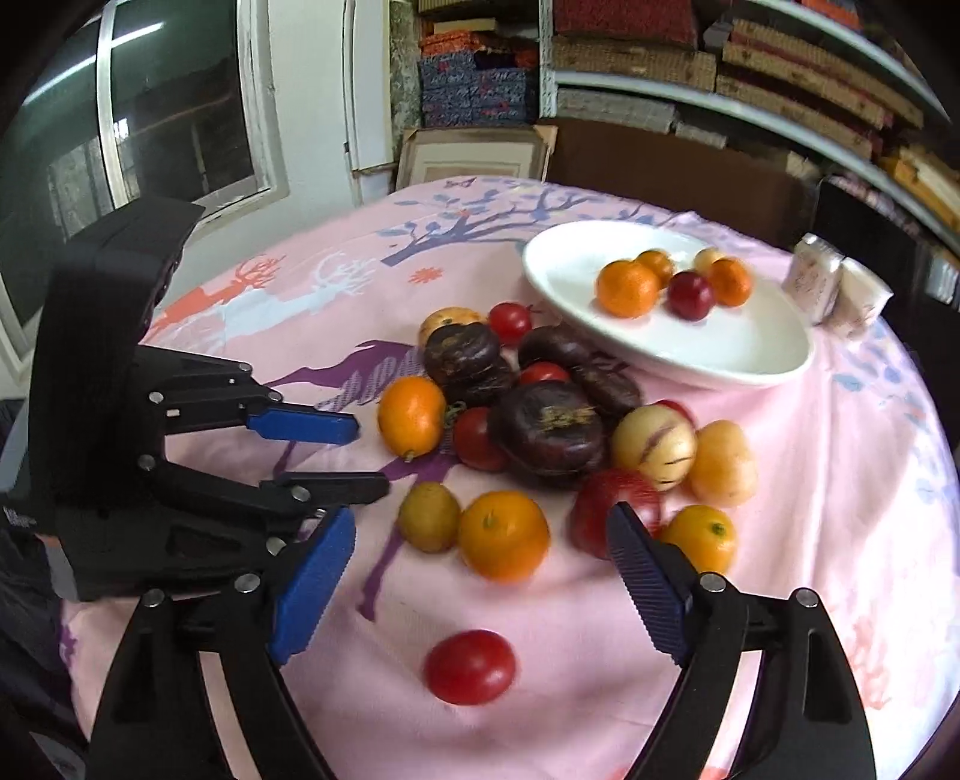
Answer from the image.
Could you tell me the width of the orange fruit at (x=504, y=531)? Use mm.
Roughly 34 millimetres
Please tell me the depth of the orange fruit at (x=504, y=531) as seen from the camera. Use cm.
Roughly 12.4 centimetres
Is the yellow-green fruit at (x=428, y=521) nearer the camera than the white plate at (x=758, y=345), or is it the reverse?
The yellow-green fruit
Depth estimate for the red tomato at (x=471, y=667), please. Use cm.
Roughly 9.5 centimetres
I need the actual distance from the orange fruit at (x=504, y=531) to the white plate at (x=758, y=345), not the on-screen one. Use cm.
Roughly 26.7 centimetres
